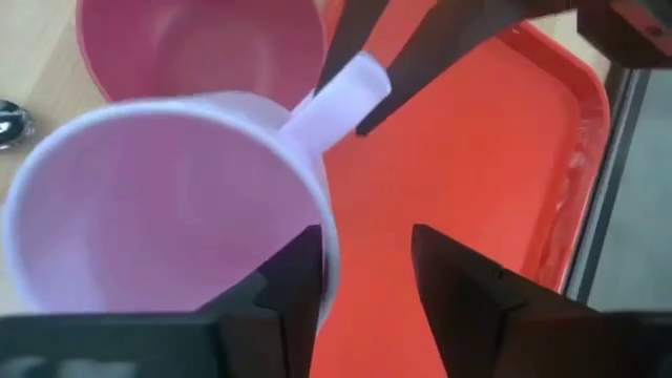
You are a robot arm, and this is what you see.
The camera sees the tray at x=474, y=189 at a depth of 36.7 cm.
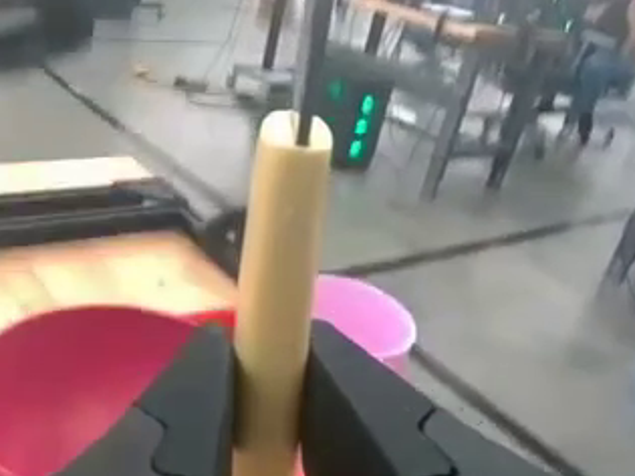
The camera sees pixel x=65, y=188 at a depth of 65.2 cm.
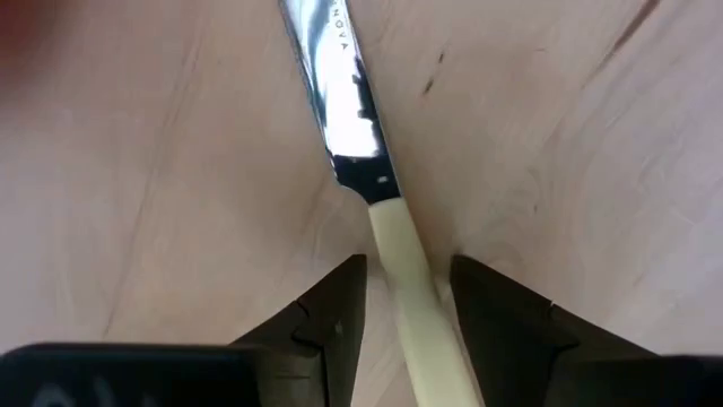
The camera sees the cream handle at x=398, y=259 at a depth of 9.6 cm.
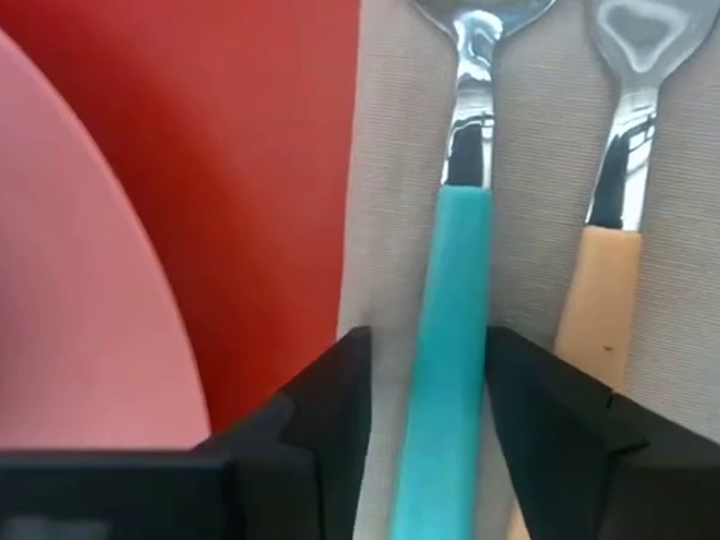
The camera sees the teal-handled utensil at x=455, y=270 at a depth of 9.3 cm.
